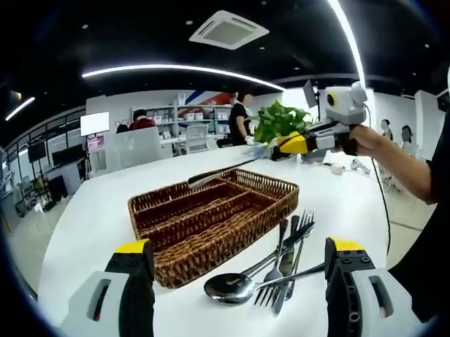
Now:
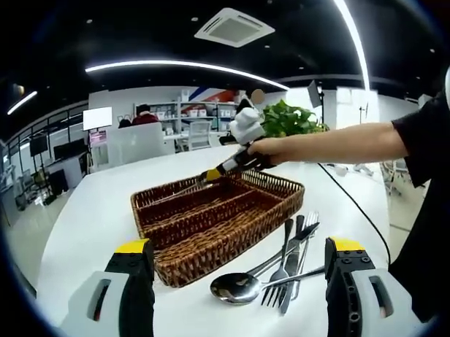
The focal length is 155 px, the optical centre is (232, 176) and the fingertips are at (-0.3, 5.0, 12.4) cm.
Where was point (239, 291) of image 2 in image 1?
[232, 291]
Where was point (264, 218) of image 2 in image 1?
[257, 219]
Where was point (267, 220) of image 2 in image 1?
[260, 221]
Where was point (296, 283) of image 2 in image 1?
[290, 283]
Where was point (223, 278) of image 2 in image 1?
[216, 278]
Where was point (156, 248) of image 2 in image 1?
[153, 250]
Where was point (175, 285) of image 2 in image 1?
[171, 286]
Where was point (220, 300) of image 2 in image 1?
[214, 301]
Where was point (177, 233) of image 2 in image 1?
[173, 236]
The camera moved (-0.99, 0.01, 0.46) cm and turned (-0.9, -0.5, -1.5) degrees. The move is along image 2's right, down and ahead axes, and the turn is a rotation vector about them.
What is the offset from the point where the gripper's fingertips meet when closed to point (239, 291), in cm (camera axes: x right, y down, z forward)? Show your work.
Same point in image 1: (232, 291)
Lens distortion: too large to triangulate
Depth by eye ≈ 14.2 cm
Right of the camera ≈ 0.7 cm
Down from the camera ≈ 13.3 cm
Offset = (right, down, depth) − fingertips = (0.7, 13.3, 14.2) − (-0.3, 5.0, 12.4) = (1.0, 8.3, 1.8) cm
If I closed now, would that point be between the fingertips? no
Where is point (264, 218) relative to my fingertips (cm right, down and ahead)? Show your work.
Same point in image 1: (257, 219)
Lens distortion: small
With the camera's turn undone = (257, 219) rotated by (0.9, 0.5, 1.5) degrees = (257, 217)
Disparity in x = 257 − 264 = -7 px, too small to triangulate
Depth by eye ≈ 24.1 cm
Right of the camera ≈ 5.0 cm
Down from the camera ≈ 6.9 cm
Offset = (right, down, depth) − fingertips = (5.0, 6.9, 24.1) − (-0.3, 5.0, 12.4) = (5.3, 1.9, 11.7) cm
If I closed now, would that point be between the fingertips? no
